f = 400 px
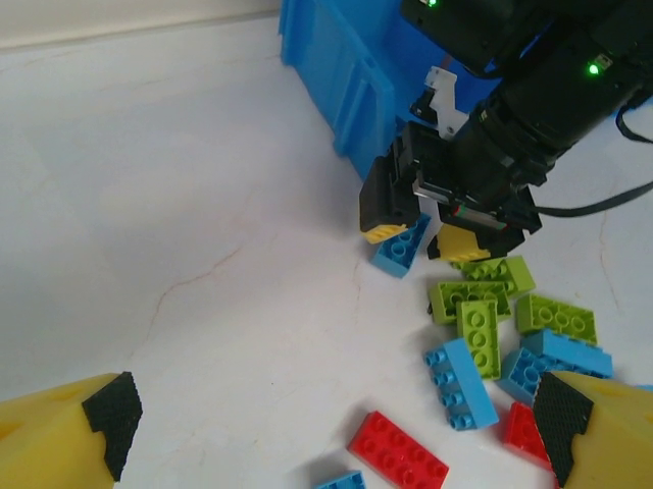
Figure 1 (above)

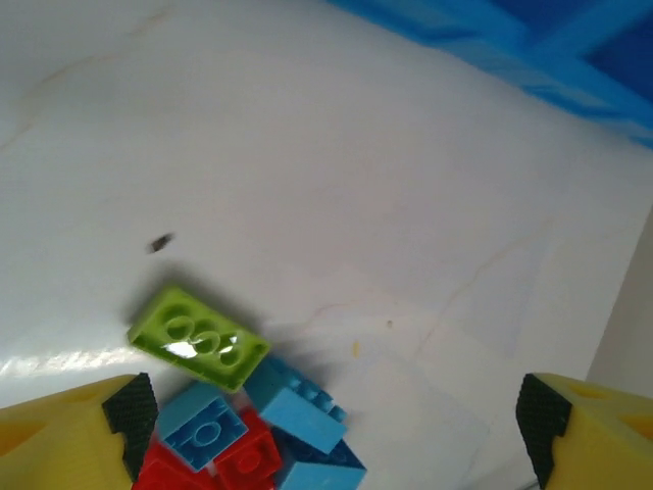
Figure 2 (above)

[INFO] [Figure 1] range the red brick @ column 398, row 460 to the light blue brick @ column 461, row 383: 0.07 metres
